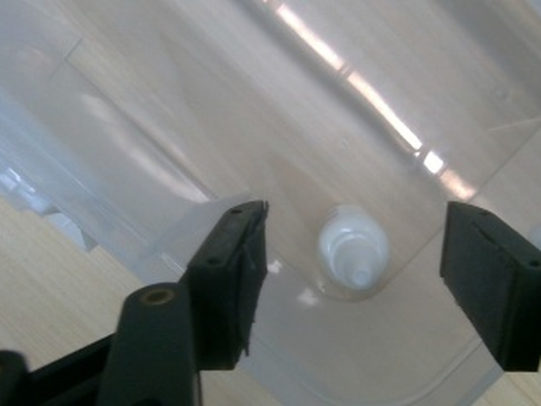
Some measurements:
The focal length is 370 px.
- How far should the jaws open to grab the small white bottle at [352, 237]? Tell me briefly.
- The span of the small white bottle at [352, 237] from edge to edge is 4.1 centimetres.
